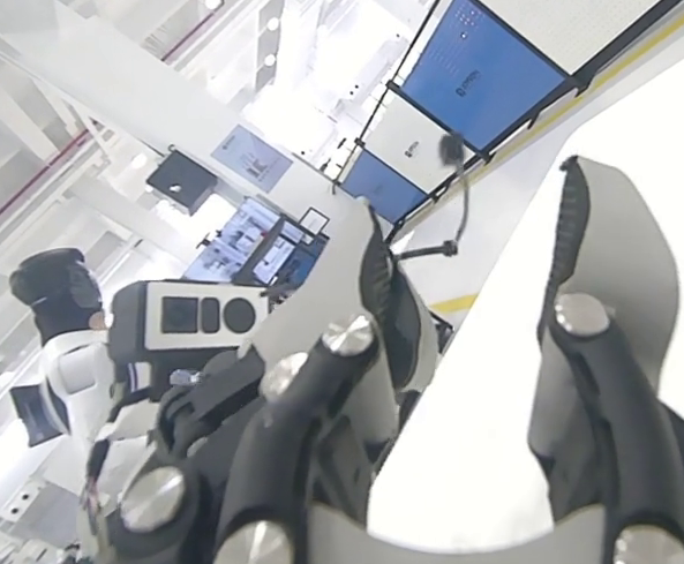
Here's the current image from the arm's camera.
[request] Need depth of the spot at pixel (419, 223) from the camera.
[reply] about 431 centimetres
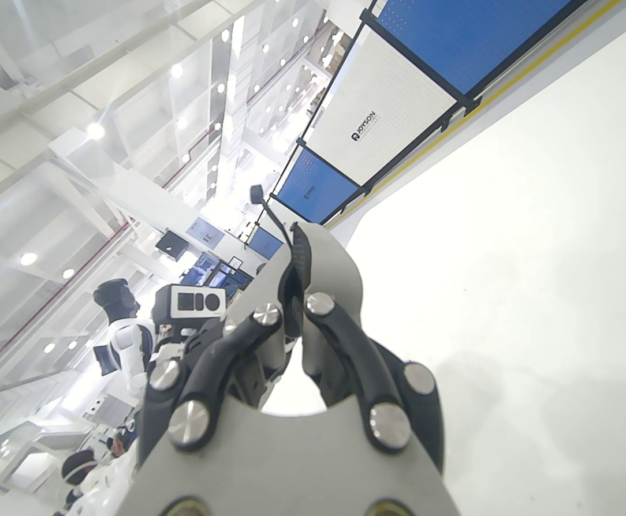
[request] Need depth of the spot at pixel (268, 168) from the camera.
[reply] about 808 centimetres
